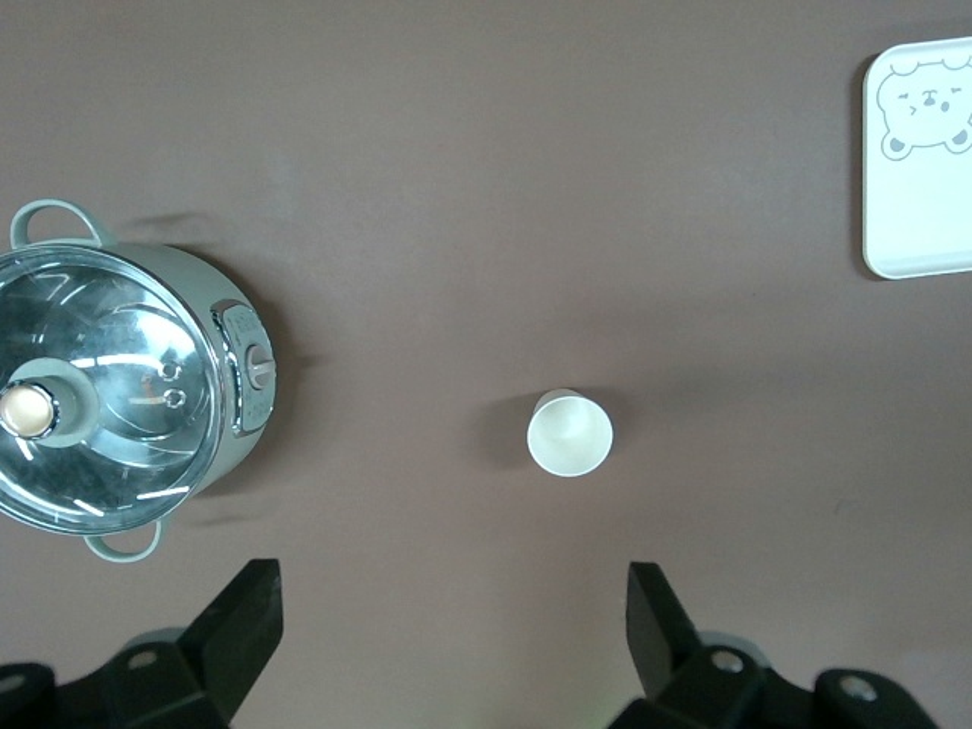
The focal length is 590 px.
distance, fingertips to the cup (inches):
14.9
